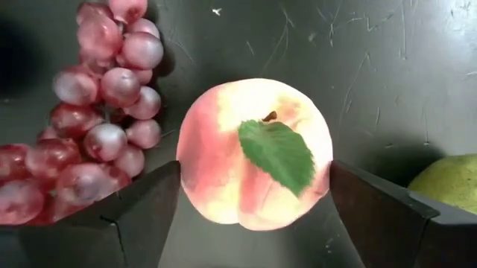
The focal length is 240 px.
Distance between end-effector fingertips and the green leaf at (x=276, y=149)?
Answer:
39 mm
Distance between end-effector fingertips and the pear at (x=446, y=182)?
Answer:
121 mm
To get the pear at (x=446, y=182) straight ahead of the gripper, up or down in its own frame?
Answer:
down
